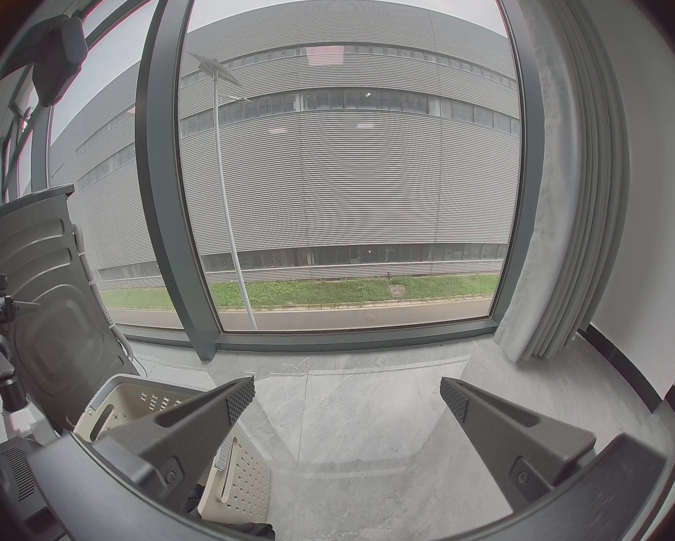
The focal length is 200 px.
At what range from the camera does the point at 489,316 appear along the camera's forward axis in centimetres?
91.5

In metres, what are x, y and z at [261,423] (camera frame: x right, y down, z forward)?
(-0.259, 0.507, 0.544)

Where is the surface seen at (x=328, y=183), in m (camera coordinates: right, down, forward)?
(-0.033, -0.306, 0.680)

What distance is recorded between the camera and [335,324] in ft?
2.99

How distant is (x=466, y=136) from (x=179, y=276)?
1.23 meters

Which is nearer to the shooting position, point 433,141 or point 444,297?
point 433,141

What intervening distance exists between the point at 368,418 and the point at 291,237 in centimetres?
69.6

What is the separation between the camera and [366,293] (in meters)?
0.85

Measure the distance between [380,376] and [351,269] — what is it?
44.6 centimetres

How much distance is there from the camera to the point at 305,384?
70.2cm

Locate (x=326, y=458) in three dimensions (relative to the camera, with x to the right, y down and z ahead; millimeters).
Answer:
(-34, 539, 442)

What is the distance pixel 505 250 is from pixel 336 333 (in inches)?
35.69

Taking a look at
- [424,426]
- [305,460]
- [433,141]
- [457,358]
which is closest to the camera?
[305,460]

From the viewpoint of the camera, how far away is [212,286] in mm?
825

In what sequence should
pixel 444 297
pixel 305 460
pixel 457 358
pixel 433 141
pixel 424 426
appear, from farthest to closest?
pixel 444 297, pixel 457 358, pixel 433 141, pixel 424 426, pixel 305 460

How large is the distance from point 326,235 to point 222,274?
0.48 meters

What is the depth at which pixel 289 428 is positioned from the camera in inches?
20.99

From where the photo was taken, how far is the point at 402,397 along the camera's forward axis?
625 mm

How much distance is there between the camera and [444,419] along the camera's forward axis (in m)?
0.52

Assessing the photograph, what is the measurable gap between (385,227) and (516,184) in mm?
657

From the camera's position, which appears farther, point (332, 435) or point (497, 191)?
point (497, 191)

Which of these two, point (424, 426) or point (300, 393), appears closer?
point (424, 426)

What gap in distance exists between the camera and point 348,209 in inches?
28.23
